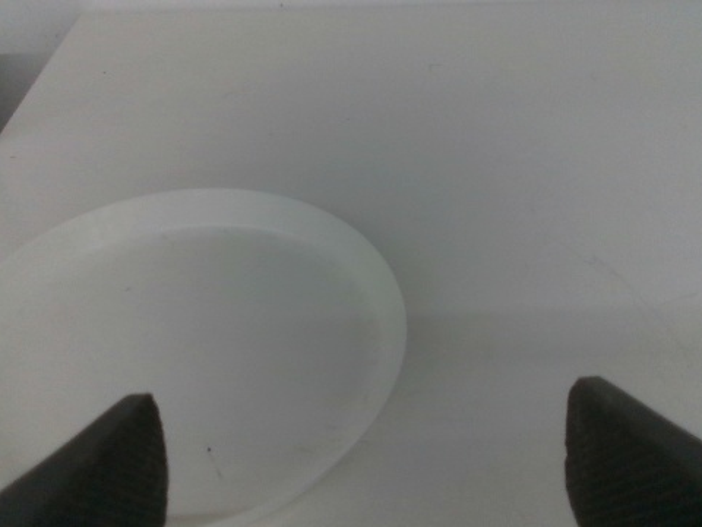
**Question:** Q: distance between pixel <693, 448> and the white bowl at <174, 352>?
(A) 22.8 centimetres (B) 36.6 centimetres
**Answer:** A

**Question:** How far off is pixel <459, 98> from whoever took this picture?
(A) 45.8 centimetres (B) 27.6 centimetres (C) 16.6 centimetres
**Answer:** A

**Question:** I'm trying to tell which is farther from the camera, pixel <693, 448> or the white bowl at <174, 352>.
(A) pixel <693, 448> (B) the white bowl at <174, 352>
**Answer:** B

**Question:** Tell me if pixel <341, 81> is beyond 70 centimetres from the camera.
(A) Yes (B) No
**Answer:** B

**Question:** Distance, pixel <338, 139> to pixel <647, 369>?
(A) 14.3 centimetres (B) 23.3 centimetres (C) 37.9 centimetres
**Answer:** B

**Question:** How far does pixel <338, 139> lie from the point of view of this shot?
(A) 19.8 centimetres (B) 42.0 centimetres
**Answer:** B

